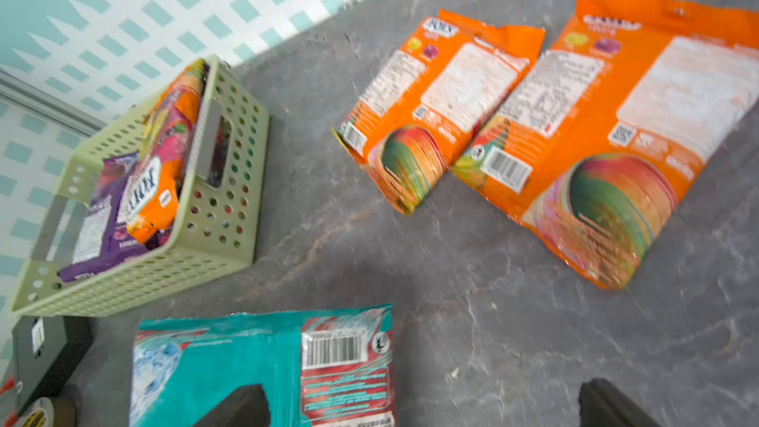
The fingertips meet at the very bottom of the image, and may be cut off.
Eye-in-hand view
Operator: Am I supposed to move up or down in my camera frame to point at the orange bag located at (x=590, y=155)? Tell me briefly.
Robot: In the picture, up.
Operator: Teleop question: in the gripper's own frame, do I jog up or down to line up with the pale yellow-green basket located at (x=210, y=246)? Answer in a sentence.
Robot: In gripper coordinates, pointing straight at the pale yellow-green basket located at (x=210, y=246) requires the gripper to move down.
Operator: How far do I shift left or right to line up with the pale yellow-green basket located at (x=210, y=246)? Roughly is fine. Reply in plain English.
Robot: 0.19 metres to the left to line up with the pale yellow-green basket located at (x=210, y=246).
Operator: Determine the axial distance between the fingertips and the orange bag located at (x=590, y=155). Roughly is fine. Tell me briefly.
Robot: Roughly 0.14 metres ahead of the tips.
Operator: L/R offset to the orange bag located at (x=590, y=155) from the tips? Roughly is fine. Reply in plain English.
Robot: 0.10 metres to the right to line up with the orange bag located at (x=590, y=155).
